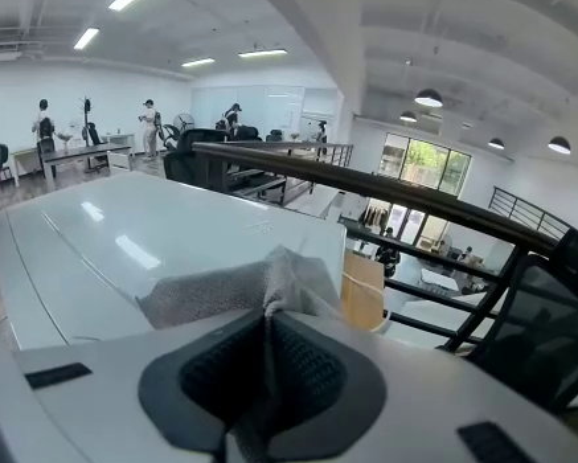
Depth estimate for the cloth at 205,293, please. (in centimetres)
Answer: 12.5 centimetres.
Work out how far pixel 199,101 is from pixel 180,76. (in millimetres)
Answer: 1026 millimetres.
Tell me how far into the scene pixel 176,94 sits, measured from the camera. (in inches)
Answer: 188.3 inches.
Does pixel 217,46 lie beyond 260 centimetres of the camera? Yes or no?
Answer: Yes.
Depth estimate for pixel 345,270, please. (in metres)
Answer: 0.626 metres.
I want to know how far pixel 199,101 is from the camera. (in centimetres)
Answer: 502.6 centimetres.
